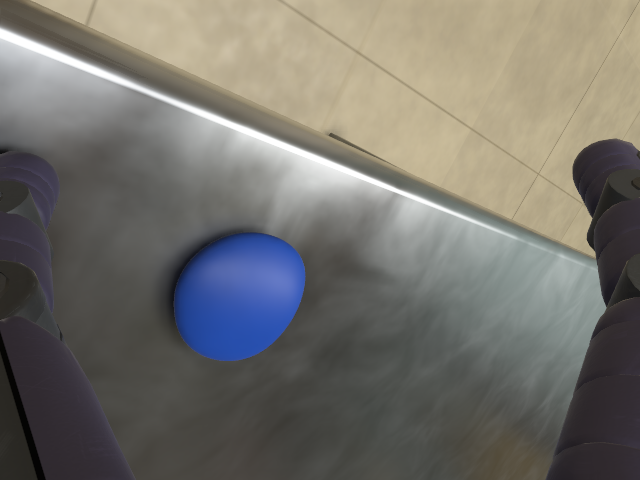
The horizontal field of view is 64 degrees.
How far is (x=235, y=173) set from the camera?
0.590ft

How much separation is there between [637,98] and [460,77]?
1.344 m

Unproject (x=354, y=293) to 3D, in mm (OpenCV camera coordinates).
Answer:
(17, 27, 257)

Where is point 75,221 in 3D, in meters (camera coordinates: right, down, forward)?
(-0.073, -0.006, 0.153)

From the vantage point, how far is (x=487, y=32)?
60.17 inches

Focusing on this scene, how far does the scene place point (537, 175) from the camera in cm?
213.7

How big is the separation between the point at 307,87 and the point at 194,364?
1.099m

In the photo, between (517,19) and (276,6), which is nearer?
(276,6)

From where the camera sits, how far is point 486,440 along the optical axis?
510 millimetres

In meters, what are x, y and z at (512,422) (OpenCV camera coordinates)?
(0.201, 0.191, 0.536)

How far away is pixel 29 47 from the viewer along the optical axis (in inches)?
4.96

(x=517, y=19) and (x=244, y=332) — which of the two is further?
(x=517, y=19)

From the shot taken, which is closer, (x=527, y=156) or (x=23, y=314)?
(x=23, y=314)

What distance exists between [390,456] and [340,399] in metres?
0.116

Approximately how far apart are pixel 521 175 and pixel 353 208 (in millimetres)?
2008

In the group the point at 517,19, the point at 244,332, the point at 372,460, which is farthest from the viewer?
the point at 517,19

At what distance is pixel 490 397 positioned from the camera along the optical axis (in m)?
0.456

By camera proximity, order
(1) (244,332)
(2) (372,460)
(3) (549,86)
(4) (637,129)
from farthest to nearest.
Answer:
(4) (637,129) > (3) (549,86) > (2) (372,460) > (1) (244,332)

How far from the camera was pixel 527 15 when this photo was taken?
160.5 centimetres

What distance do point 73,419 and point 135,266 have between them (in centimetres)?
11.2

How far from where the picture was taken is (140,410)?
205 millimetres

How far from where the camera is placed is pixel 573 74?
1935 mm

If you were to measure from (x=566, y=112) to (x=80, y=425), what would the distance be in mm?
2278
